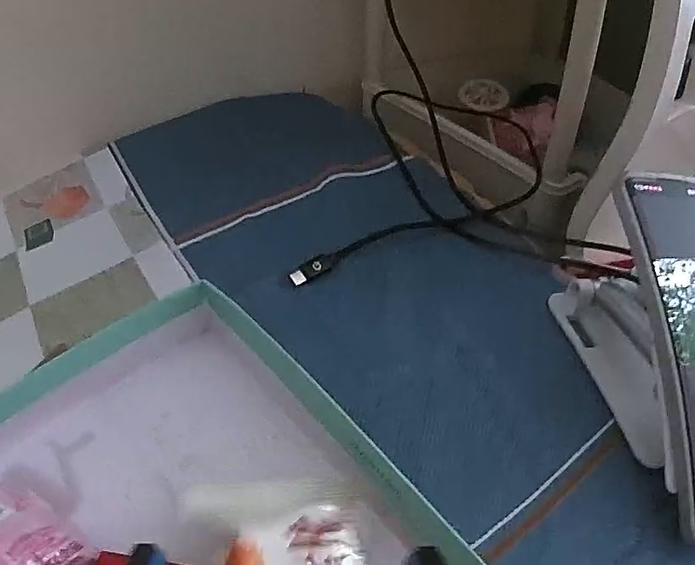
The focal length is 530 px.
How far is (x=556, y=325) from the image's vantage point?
262mm

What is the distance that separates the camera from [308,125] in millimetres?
400

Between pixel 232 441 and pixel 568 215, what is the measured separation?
281 millimetres

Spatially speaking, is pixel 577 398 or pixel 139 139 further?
pixel 139 139

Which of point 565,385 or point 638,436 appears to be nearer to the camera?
point 638,436

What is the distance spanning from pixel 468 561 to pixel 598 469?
0.300 ft

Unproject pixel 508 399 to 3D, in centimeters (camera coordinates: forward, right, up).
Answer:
(22.5, 7.4, -4.9)

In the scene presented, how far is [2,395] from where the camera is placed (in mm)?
177

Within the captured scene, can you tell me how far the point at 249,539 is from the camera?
0.460 feet

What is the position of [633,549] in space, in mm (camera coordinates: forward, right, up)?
(174, 124, -100)

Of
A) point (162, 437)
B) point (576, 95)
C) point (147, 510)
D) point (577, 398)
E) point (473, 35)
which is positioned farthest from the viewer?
point (473, 35)

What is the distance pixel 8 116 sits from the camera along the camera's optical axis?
32.4 centimetres

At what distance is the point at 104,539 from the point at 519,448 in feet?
0.569

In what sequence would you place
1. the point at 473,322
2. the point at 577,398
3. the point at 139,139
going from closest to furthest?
the point at 577,398, the point at 473,322, the point at 139,139

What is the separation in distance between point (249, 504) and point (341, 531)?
3.8cm

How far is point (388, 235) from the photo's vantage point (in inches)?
11.90

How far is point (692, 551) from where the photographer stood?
17.3 cm

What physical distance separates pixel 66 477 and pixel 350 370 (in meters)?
0.132

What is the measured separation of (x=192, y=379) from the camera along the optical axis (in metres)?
0.218

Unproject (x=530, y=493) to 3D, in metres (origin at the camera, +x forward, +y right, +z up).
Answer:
(0.191, 0.077, -0.081)

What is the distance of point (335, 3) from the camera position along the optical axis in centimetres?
43.6

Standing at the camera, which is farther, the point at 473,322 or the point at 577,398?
the point at 473,322

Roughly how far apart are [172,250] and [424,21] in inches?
14.29
